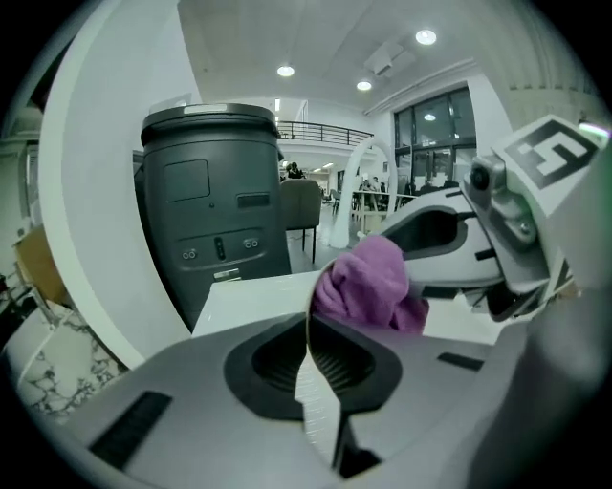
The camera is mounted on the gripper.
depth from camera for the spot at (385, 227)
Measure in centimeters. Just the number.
11.9
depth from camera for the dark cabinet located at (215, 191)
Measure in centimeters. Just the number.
39.8
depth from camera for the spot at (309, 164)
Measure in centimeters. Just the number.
455.7
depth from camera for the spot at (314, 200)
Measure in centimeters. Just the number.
109.9
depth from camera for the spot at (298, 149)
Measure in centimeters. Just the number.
413.6
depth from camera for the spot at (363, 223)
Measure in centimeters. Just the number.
192.9
